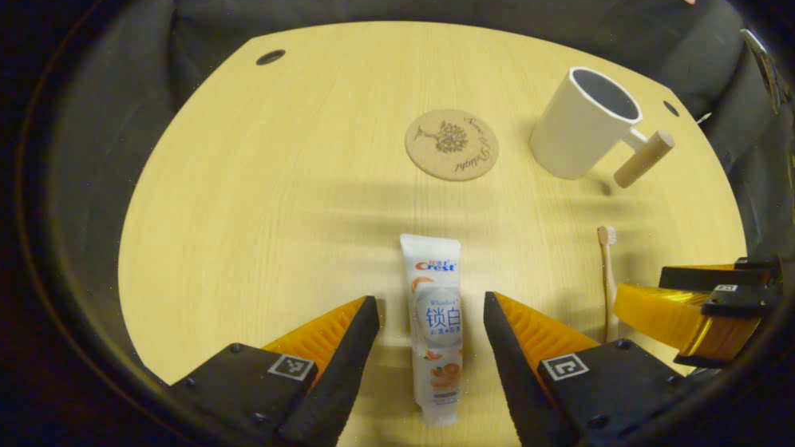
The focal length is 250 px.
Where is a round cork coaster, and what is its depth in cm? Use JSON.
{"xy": [452, 144], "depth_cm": 23.2}
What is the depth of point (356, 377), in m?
0.085
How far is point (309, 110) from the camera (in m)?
0.248
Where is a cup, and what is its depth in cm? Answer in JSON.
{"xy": [590, 118], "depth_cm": 16.2}
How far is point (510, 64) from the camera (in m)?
0.318
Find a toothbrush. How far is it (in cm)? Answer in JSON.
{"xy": [607, 234], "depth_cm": 19.5}
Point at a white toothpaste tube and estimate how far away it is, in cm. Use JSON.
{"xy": [420, 260], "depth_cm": 15.4}
